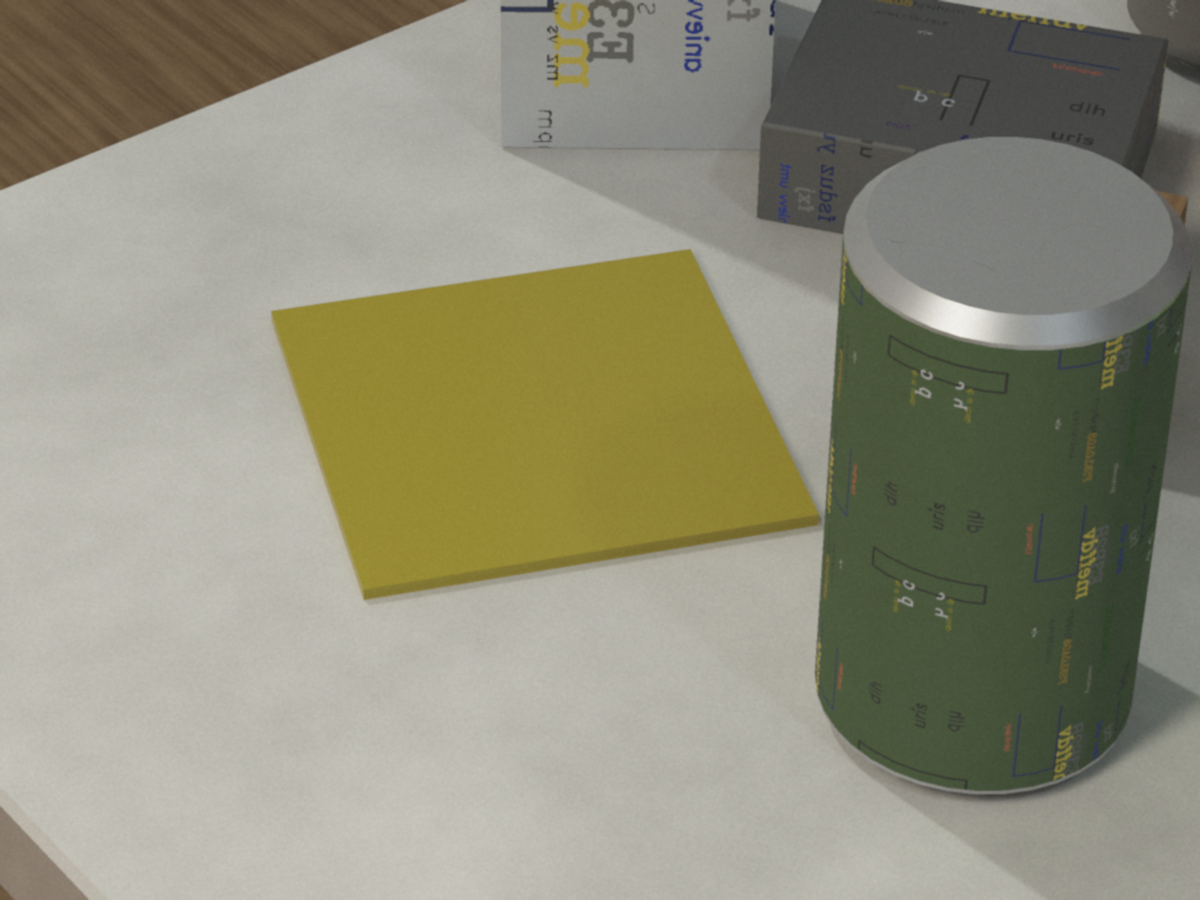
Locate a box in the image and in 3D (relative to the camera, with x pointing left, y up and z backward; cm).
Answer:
(944, 91), at (-8.4, 8.7, -92.2)

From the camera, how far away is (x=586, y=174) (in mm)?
942

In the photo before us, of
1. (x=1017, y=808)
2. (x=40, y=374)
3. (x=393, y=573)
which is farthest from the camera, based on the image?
(x=40, y=374)

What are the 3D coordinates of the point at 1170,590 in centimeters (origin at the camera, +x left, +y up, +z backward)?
(-12.4, -3.0, -82.2)

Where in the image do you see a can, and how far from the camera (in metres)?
(996,460), 0.712 metres

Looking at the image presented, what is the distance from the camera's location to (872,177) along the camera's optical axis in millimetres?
910

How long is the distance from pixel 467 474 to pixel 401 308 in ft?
0.209

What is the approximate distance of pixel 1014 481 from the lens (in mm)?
715

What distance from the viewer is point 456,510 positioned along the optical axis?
32.90 inches

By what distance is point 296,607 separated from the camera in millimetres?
815

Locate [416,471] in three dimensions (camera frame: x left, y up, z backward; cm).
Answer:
(4.1, -0.5, -84.6)

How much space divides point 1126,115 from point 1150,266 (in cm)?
21.3

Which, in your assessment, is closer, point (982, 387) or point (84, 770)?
point (982, 387)

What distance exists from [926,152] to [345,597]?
0.554ft

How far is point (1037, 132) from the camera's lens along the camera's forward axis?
2.980ft

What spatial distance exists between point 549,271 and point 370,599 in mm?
121

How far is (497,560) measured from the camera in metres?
0.823

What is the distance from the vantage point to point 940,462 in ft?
2.352

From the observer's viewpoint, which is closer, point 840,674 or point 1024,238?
point 1024,238
